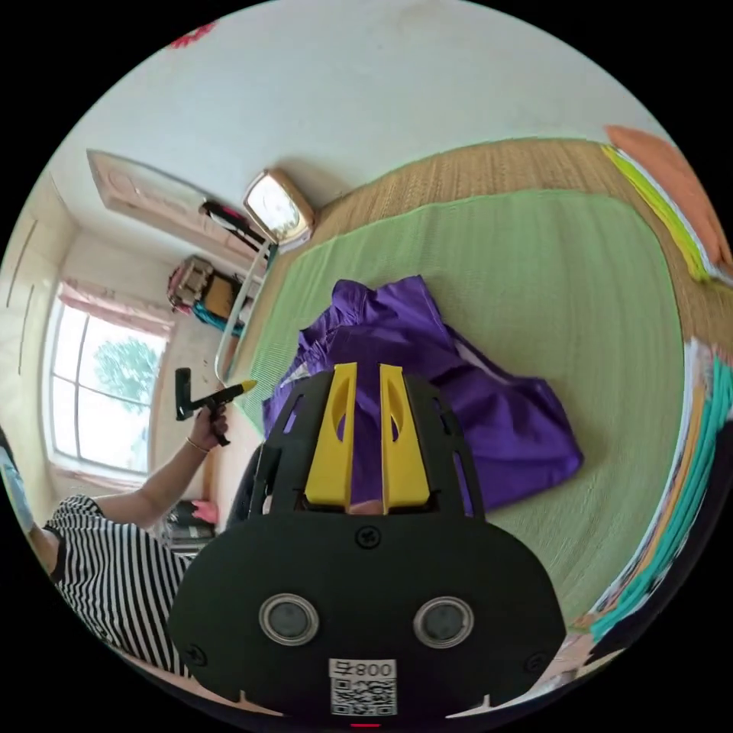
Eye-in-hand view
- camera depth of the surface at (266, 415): 20.6 inches
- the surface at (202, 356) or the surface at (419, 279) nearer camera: The surface at (419, 279)
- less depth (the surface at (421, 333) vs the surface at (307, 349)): The surface at (421, 333)
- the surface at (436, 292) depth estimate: 12.5 inches
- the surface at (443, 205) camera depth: 13.6 inches
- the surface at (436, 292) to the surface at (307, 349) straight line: 12.4 inches
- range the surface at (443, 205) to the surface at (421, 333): 11.9 inches
